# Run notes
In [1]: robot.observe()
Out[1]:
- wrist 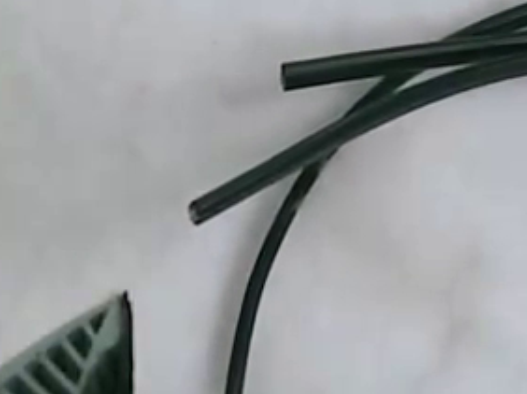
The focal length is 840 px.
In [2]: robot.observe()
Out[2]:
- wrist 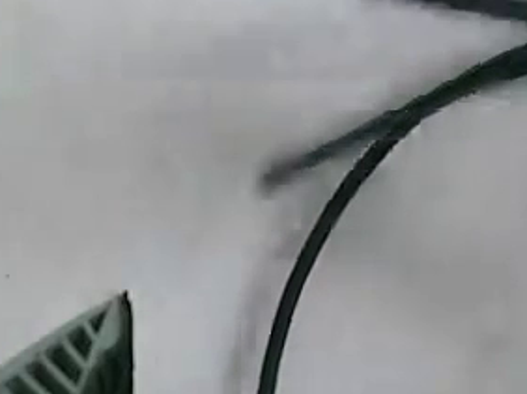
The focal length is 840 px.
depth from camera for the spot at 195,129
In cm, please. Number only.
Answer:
16.2
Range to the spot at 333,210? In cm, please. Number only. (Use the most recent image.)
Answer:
16.0
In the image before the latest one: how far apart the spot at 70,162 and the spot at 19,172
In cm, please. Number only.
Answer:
1.0
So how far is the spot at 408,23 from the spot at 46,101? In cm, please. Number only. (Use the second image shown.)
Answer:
7.1
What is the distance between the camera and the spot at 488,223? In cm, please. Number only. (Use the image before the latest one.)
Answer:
16.5
